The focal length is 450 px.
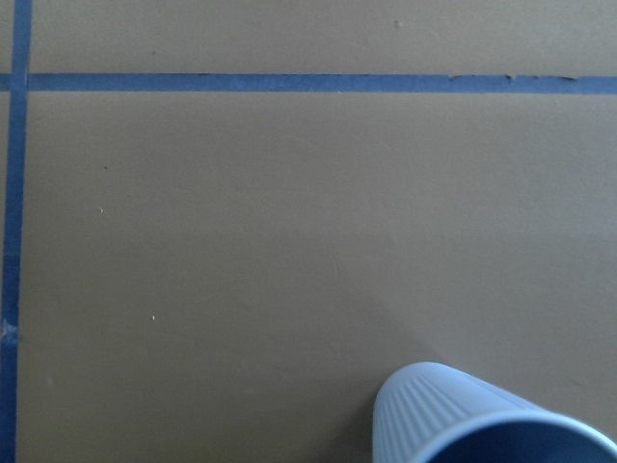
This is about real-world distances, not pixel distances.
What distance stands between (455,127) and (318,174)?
0.257 ft

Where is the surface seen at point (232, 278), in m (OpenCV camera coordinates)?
(-0.041, 0.024, 0.240)

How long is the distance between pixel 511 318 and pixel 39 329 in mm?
252

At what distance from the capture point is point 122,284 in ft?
0.788

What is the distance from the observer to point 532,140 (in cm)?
24.2

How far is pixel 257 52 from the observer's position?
24.6 cm

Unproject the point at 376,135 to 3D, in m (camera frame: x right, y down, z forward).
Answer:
(0.037, -0.053, 0.243)

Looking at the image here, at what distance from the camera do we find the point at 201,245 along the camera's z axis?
0.241m

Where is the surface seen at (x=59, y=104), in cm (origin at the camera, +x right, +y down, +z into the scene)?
(-13.7, -7.1, 24.5)

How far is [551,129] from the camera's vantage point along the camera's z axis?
0.795ft

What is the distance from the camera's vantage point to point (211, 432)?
23.6 cm

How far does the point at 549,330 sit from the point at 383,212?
0.353 feet

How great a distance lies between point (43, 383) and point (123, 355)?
4.5 cm

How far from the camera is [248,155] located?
9.56 inches

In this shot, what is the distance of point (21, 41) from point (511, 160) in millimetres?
276

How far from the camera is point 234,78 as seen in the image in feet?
0.804

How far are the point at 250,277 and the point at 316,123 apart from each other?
0.090 m

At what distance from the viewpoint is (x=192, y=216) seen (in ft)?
0.793
